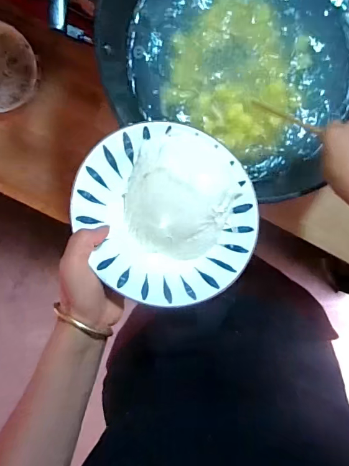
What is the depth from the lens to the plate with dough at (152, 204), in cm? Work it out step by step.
Edges: (69, 213), (259, 213)
Physical size across the view ≈ 20.4 cm
Apparent size = 259 - 69 = 190 px
Focal length ≈ 380 px
Distance = focal length * physical size / apparent size = 380 * 20.4 / 190 = 40.8 cm
